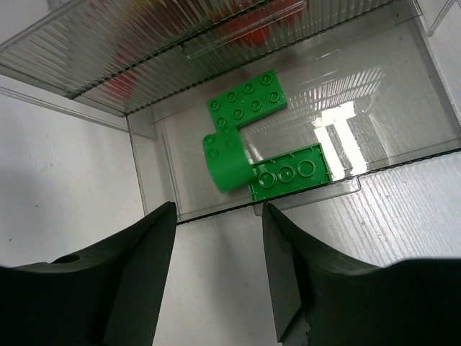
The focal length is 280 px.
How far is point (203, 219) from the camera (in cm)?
26.0
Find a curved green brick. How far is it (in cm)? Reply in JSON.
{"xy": [231, 169], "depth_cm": 22.3}
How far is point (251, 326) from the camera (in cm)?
24.0
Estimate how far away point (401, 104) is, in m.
0.214
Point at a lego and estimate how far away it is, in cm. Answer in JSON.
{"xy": [295, 171], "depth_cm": 22.2}
